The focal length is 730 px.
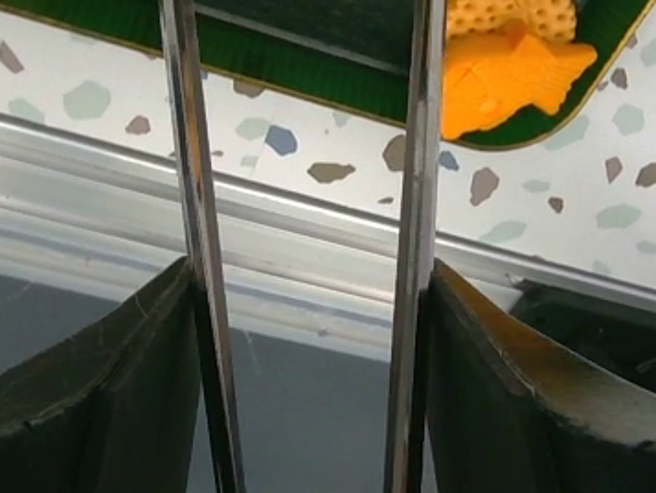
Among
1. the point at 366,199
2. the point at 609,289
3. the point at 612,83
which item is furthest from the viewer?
the point at 609,289

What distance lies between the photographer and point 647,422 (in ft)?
0.23

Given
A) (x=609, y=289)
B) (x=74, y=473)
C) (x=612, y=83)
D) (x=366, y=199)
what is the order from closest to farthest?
(x=74, y=473) → (x=612, y=83) → (x=366, y=199) → (x=609, y=289)

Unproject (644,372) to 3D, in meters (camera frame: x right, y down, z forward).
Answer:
(0.159, 0.063, 0.371)

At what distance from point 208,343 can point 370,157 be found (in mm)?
186

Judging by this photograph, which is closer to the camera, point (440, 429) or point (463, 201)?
point (440, 429)

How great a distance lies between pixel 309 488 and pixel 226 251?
0.705 feet

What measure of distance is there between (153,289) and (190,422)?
2.5 cm

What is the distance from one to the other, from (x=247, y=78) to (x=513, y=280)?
17.6 centimetres

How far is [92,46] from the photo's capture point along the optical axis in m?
0.26

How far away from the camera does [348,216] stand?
323 millimetres

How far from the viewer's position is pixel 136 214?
319 millimetres

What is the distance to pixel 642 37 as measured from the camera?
26.3 cm

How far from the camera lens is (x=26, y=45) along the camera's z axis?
0.26 metres

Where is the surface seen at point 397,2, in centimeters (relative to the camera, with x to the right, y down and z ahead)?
(2.5, -8.6, 24.9)

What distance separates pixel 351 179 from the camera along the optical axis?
12.19 inches

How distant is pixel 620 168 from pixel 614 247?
49 mm

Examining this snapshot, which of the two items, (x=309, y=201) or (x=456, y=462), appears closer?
(x=456, y=462)

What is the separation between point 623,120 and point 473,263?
0.10m

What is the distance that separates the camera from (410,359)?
13.0cm

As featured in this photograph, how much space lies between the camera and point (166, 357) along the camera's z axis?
10.8 cm

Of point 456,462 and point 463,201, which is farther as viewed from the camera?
point 463,201

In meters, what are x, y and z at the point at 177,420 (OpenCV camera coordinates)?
(-0.024, 0.028, 0.117)
